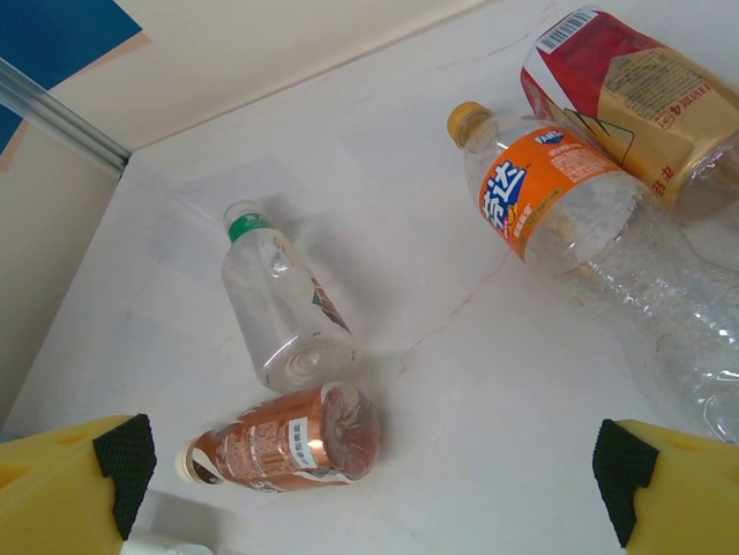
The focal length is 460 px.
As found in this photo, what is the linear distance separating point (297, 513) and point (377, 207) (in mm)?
240

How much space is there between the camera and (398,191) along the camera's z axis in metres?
0.383

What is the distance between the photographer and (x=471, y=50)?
0.413 m

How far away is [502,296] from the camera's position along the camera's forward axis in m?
0.291

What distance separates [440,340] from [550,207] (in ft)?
0.380

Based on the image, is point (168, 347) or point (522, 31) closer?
point (522, 31)

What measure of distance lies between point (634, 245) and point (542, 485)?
12.9 cm

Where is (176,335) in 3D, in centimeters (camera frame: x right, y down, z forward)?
(-19.3, 5.9, 45.7)

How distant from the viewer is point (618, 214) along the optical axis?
0.207 meters

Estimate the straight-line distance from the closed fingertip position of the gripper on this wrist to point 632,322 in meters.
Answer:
0.157

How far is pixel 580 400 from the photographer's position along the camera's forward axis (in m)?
0.241

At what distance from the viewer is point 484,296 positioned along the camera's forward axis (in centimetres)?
29.8

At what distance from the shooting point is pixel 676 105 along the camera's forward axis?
8.59 inches

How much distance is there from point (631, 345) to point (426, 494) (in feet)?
0.458

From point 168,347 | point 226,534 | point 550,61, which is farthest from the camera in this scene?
point 168,347

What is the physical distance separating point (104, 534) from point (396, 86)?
44.4 cm

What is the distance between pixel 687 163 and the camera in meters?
0.211

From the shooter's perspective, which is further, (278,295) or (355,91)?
(355,91)

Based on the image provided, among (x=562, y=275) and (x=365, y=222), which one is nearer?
(x=562, y=275)

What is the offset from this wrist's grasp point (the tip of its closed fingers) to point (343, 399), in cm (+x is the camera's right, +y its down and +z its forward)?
(-1.5, 3.8, 17.3)

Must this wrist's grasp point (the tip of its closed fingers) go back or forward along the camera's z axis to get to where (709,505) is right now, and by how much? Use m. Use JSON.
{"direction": "back", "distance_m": 0.029}

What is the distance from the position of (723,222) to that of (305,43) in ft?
1.532

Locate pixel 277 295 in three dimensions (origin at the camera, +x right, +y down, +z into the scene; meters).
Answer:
(-0.061, 0.012, 0.309)

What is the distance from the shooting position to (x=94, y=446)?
7.6 centimetres

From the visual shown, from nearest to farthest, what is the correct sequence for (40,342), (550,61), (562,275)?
(562,275)
(550,61)
(40,342)

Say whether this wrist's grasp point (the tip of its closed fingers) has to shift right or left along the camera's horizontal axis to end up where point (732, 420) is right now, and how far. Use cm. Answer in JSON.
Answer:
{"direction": "right", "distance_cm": 13.2}

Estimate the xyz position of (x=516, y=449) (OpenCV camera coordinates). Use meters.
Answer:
(0.082, 0.094, 0.247)
